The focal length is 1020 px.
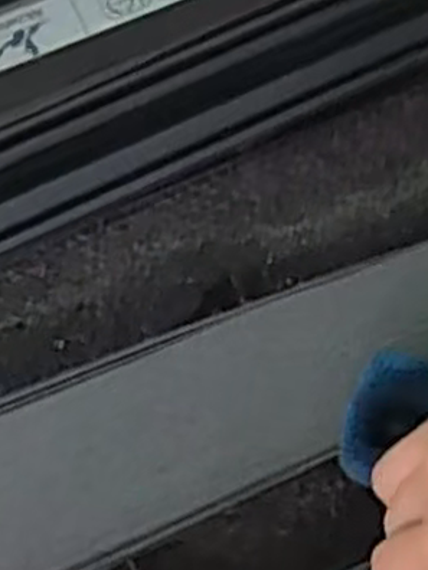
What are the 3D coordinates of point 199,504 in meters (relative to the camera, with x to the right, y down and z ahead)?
(-0.005, 0.077, 0.381)

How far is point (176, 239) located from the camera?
1.400 feet

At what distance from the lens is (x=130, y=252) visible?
16.71 inches

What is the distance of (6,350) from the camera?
1.354 ft

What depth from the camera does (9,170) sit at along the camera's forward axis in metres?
0.403

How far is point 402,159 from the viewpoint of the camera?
0.439 meters

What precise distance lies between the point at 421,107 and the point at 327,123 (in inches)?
1.71

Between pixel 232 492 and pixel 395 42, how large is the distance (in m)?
0.193

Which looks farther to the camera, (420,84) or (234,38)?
(420,84)

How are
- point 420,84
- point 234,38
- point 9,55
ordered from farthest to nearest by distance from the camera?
point 420,84 → point 234,38 → point 9,55

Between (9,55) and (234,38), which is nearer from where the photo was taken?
(9,55)

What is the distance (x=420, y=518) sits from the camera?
323 mm

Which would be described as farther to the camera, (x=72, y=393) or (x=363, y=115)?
(x=363, y=115)

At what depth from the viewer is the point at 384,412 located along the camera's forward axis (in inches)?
15.03

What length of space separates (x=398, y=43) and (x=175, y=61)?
0.319ft

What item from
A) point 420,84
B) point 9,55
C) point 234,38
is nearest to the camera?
point 9,55

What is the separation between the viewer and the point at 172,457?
0.384 metres

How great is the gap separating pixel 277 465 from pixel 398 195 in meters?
0.126

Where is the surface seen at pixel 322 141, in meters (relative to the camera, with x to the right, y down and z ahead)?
(0.047, -0.062, 0.437)

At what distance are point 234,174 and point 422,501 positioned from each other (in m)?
0.166

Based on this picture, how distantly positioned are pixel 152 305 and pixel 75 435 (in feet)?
0.206

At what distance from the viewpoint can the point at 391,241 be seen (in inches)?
16.89

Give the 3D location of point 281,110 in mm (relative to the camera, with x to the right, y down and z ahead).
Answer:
(28, -73, 423)
